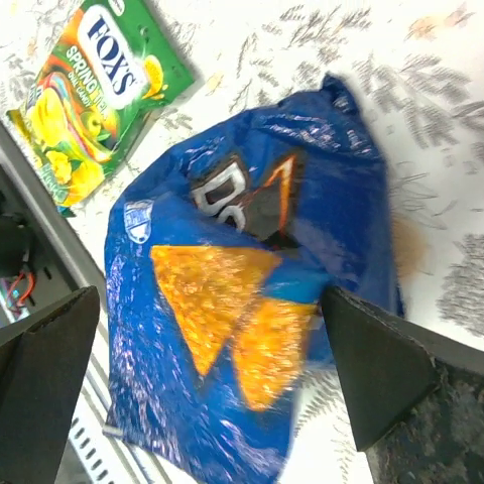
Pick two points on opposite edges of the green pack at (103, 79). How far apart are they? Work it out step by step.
Physical span ≈ 14.8 cm
Opposite edges: (35, 156), (154, 23)
Apparent span = sqrt((154 - 35)^2 + (156 - 23)^2) = 178 px
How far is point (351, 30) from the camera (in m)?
0.22
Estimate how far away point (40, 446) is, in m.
0.10
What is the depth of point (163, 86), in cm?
27.9
